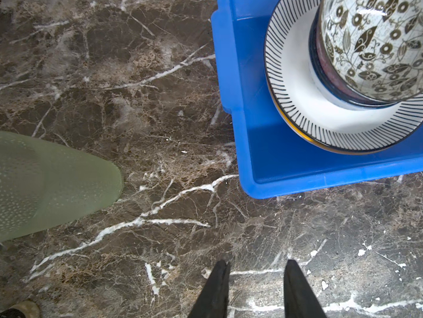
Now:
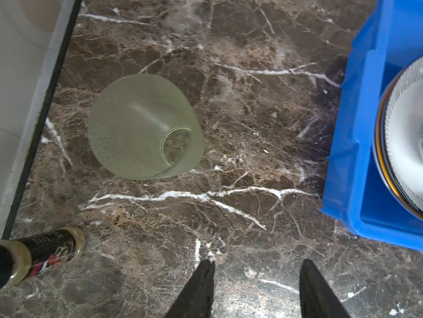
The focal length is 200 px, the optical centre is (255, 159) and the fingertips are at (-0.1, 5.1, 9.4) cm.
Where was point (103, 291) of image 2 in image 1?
out of view
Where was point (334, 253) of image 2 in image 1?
[284, 220]
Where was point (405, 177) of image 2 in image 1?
[318, 119]
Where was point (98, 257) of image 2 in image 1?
out of view
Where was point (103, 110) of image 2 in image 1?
out of view
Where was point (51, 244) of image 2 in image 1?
out of view
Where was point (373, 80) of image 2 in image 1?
[226, 42]
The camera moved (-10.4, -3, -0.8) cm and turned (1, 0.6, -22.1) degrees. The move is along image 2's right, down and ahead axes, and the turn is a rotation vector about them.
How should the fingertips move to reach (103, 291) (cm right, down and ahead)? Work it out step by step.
Match in image 1: out of view, so can't triangulate
Depth by eye ≈ 24.5 cm
Right of the camera ≈ -18.8 cm
Down from the camera ≈ 15.1 cm
From the fingertips = (right, down, depth) - fingertips = (-18.8, 15.1, 24.5) - (-0.1, 5.1, 9.4) = (-18.7, 10.0, 15.1) cm
Between the fingers? no
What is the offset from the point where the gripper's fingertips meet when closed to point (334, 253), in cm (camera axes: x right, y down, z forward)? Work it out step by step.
Match in image 1: (284, 220)
Lens distortion: small
Without the rotation = (284, 220) rotated by (-1, -0.6, 22.1) degrees = (256, 230)
Disparity in x = 256 - 334 = -78 px
Pixels from centre = 256 - 255 = 1 px
Depth = (focal length × move right - pixels from centre × move ahead) / disparity = (200 × (-10.4) - 1 × (-0.8)) / (-78) = (-2080 - (-0.8)) / (-78) = -2079.2 / (-78) = 26.7 cm
Right of the camera ≈ 10.6 cm
Down from the camera ≈ 11.7 cm
From the fingertips = (right, down, depth) - fingertips = (10.6, 11.7, 26.7) - (-0.1, 5.1, 9.4) = (10.7, 6.6, 17.3) cm
Between the fingers? no
